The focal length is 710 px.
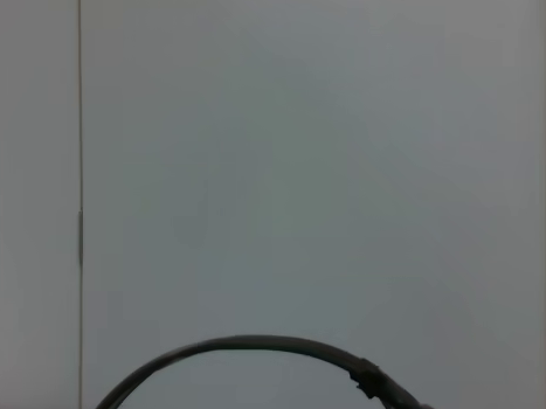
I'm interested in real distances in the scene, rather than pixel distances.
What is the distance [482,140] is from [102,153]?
1.090ft

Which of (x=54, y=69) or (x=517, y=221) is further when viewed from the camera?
(x=54, y=69)

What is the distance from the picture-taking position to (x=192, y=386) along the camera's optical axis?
1.861ft

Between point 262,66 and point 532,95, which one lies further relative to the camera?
point 262,66

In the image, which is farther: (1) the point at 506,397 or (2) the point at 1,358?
(2) the point at 1,358

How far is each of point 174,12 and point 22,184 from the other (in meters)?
0.22

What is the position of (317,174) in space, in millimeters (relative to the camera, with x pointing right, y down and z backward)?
(32, -21, -500)

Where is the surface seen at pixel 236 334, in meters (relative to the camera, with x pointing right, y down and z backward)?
(-0.028, 0.100, -0.543)

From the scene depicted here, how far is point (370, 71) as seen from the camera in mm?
475

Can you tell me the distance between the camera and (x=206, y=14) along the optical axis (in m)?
0.55

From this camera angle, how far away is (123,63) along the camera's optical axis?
60.2 centimetres

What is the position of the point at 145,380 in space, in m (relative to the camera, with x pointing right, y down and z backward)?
(-0.106, 0.147, -0.596)

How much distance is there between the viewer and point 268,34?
521 millimetres

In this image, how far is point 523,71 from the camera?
0.42m

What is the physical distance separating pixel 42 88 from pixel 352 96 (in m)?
0.31

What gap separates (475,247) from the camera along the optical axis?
437mm

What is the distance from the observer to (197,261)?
564mm

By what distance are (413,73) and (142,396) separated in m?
0.35

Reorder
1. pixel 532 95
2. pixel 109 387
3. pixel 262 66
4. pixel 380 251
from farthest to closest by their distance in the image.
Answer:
pixel 109 387 > pixel 262 66 > pixel 380 251 > pixel 532 95

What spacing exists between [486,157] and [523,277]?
0.247ft

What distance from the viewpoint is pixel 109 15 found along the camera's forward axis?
1.999 ft

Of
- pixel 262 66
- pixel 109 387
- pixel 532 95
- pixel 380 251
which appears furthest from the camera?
pixel 109 387
